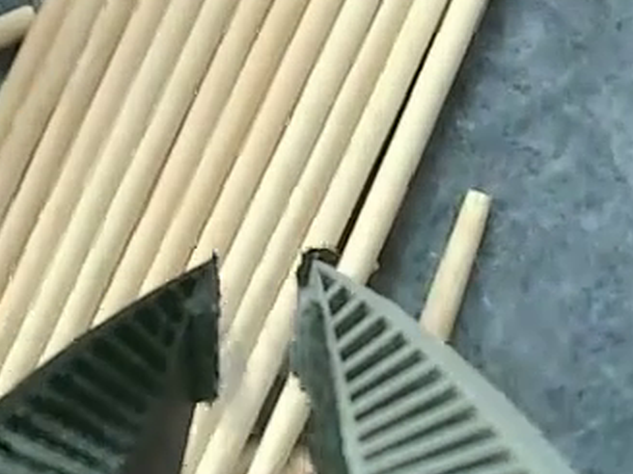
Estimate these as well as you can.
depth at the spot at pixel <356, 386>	4.2 inches
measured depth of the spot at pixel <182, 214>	6.1 inches
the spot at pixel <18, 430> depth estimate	3.7 inches
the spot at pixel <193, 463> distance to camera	6.2 inches
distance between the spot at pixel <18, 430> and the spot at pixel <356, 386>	1.5 inches
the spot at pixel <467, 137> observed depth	6.1 inches
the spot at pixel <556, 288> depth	6.1 inches
